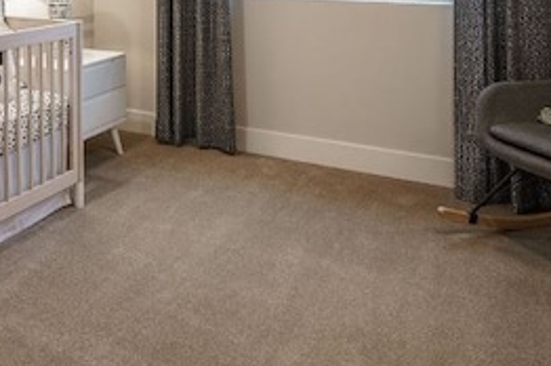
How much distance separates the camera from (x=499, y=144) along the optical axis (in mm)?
3336

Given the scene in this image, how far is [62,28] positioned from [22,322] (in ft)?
4.71

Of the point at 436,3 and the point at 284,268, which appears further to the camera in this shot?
the point at 436,3

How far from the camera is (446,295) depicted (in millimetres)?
2923

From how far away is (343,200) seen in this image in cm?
392

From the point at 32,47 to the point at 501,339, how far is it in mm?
2128

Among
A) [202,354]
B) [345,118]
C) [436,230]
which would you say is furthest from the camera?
[345,118]

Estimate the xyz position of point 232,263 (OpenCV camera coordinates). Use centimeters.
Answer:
(-17, 31, 308)

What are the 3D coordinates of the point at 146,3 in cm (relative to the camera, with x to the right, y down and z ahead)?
(-81, -113, 478)

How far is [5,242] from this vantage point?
314cm

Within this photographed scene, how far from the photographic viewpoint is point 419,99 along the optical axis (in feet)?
13.8

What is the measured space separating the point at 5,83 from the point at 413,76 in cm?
214

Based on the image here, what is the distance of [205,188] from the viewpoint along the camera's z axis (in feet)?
13.1

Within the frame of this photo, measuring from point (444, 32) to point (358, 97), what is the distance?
57cm

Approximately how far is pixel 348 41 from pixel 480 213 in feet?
3.86

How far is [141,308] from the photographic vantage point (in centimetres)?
265

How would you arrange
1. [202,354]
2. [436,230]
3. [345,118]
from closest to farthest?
[202,354], [436,230], [345,118]

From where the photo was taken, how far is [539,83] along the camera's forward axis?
11.7 feet

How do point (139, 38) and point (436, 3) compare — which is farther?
point (139, 38)

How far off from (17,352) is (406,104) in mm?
2602

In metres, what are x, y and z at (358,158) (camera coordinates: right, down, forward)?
(0.44, -0.14, 4.44)

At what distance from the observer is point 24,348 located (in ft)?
7.68

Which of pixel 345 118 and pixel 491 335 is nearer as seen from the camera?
pixel 491 335
